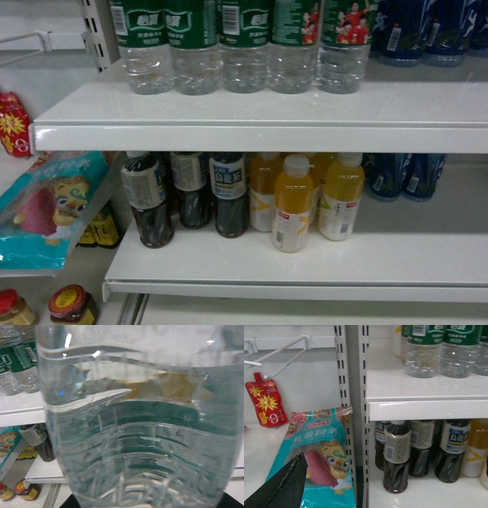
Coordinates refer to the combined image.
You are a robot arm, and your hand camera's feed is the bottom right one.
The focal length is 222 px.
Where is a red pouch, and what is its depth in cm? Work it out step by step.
Position in the image: (267, 400)
Endpoints: (256, 373), (276, 427)
Apparent size = sqrt((276 - 256)^2 + (427 - 373)^2) = 58 px
Real size ≈ 17.9 cm
Depth = focal length * real size / apparent size = 222 * 17.9 / 58 = 68.5 cm
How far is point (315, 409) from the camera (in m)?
0.74
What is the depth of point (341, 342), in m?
0.64
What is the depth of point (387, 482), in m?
0.55
